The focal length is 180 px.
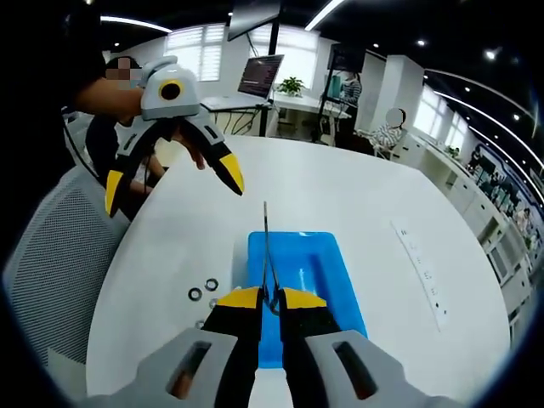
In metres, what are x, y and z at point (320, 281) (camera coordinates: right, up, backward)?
(0.069, -0.109, -0.243)

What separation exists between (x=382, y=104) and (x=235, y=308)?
4575 mm

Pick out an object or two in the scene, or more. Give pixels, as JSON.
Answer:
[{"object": "tweezers", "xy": [266, 226]}]

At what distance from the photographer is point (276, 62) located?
0.594 meters

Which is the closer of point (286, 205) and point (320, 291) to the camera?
point (320, 291)

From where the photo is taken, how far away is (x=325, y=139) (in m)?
2.266

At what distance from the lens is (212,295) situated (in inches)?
8.18

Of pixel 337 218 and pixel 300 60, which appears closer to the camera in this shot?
pixel 337 218

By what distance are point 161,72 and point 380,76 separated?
4.957 meters

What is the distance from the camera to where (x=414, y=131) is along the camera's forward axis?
136.09 inches

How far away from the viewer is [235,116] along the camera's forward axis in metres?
3.287

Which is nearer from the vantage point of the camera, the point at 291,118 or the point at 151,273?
the point at 151,273

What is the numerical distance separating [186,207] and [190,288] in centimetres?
17.0

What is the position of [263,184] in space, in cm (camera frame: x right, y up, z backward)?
(-2.5, 5.3, -41.7)

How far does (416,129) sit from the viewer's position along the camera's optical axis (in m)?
3.413

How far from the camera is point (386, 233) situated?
1.137ft

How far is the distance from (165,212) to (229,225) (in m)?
0.137

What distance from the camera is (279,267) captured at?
10.06 inches
